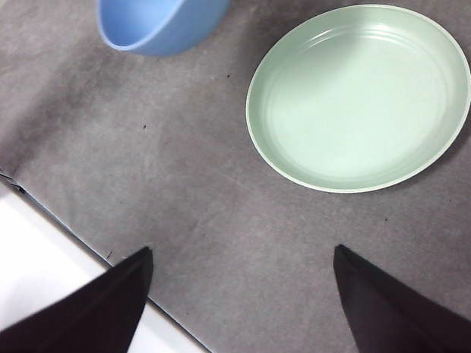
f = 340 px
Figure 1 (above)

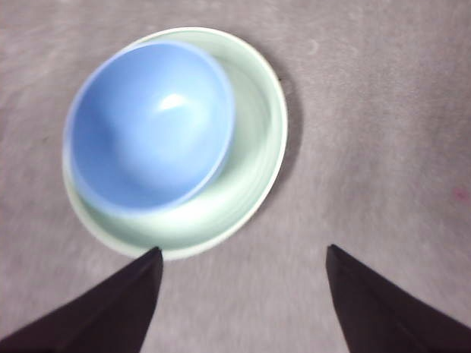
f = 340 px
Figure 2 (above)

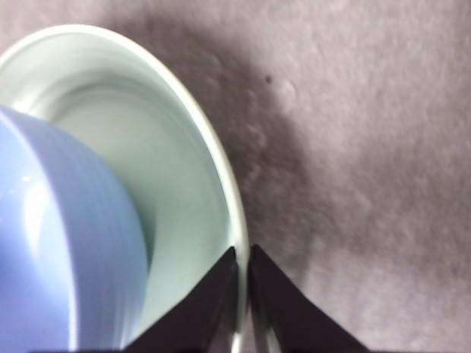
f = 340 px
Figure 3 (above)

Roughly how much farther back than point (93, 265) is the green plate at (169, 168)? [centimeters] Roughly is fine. The green plate at (169, 168) is farther by 4cm.
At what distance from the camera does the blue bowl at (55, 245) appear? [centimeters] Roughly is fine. Somewhere near 17cm.
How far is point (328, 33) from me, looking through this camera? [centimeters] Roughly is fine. Its depth is about 13cm.
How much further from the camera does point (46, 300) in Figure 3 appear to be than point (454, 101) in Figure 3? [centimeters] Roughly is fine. Around 6cm deeper.
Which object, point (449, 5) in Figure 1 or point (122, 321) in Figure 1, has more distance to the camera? Farther: point (449, 5) in Figure 1
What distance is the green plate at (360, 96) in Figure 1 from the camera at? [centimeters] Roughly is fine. About 34cm from the camera.
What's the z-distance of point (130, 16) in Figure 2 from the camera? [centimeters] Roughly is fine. Depth: 37cm.
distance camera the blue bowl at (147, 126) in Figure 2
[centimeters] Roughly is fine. Somewhere near 33cm.
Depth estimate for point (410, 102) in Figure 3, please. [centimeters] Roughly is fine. Its depth is about 12cm.
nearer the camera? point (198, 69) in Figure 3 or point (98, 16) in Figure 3 Point (198, 69) in Figure 3 is in front.
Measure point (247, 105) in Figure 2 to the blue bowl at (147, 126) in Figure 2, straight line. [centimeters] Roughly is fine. My estimate is 10cm.
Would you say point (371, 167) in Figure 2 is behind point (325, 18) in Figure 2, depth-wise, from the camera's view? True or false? false
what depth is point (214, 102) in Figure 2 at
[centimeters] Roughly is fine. Looks like 31cm.
